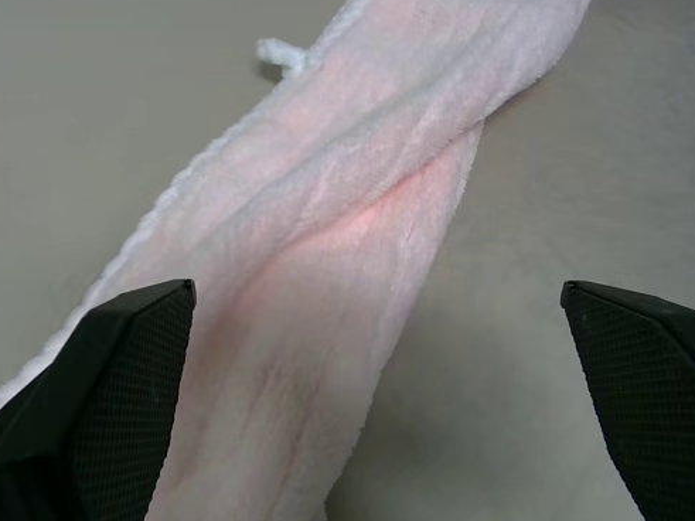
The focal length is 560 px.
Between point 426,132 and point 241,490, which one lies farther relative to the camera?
point 426,132

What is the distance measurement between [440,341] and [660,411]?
3.91 inches

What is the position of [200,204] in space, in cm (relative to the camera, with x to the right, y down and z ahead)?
(-4.6, -1.8, 17.3)

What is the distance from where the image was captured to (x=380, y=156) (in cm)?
18.1

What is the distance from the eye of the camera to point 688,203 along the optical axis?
19.6cm

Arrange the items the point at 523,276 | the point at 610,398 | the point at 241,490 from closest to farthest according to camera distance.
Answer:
1. the point at 610,398
2. the point at 241,490
3. the point at 523,276

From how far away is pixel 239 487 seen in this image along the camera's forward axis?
135mm

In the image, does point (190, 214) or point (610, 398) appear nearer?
point (610, 398)

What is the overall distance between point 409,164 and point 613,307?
105 millimetres

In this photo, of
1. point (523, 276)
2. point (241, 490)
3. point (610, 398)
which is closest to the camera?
point (610, 398)

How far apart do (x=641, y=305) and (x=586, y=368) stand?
20 millimetres

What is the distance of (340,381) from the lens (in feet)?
0.499

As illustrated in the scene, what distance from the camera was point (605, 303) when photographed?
93mm

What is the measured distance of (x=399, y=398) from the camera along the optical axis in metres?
0.168

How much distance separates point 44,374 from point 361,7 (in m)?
0.206

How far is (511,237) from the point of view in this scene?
0.194 meters

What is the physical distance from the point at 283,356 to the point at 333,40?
5.24 inches

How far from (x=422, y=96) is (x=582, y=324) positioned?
0.368ft

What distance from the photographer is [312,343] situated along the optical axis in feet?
0.510

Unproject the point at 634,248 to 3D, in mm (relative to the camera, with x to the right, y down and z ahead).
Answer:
(95, -4, 188)

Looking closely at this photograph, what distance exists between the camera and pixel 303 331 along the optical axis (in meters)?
0.156

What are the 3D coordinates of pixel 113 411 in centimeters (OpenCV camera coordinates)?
(-2.9, 1.9, 6.7)

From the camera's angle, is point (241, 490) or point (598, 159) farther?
point (598, 159)
